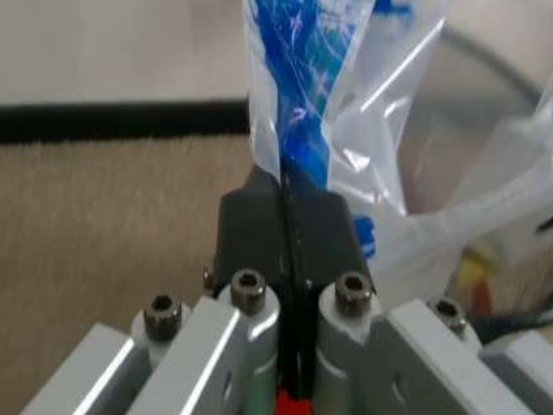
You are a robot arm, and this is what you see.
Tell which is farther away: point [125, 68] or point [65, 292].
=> point [125, 68]
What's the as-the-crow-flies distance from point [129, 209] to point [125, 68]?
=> about 15 cm
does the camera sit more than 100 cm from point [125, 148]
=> no
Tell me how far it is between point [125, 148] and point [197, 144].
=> about 11 cm
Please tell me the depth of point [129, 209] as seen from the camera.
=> about 56 cm
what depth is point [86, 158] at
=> about 60 cm
